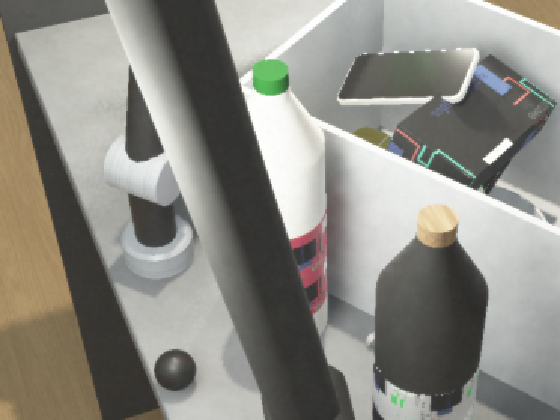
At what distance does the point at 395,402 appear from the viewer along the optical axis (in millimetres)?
949

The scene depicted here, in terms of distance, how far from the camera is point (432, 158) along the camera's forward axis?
1.082m

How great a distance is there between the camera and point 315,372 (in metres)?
0.884

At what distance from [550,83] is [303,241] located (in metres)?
0.333

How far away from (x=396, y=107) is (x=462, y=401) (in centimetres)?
50.3

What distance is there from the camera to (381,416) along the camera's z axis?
981 mm

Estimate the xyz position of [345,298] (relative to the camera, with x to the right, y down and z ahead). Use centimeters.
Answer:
(6.7, 9.1, 120.6)

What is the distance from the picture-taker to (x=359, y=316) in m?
1.193

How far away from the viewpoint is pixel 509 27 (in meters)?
1.195

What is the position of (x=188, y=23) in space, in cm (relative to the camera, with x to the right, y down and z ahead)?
(-4.9, -10.1, 65.1)

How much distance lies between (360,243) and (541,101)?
9.46 inches

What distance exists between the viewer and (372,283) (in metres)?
1.162

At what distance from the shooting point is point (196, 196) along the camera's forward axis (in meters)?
0.742

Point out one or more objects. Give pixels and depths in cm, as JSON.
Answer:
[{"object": "ball", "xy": [175, 369], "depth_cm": 111.0}, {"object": "phone", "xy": [408, 77], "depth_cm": 117.7}]
